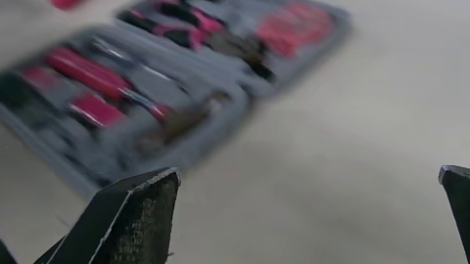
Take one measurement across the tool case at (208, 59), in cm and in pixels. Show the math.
Real span ≈ 24.8 cm
Opposite edges: (35, 151), (318, 2)
Span in the image = √((318 - 35)² + (151 - 2)²) = 320 px
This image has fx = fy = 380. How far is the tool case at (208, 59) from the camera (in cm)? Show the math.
Distance from the camera = focal length × real span / span in the image = 380 × 24.8 / 320 = 29.4 cm
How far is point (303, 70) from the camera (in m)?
0.287
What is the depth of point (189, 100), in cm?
26.8
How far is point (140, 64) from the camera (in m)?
0.304
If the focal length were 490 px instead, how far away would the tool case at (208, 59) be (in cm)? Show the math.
Distance from the camera = focal length × real span / span in the image = 490 × 24.8 / 320 = 38.0 cm
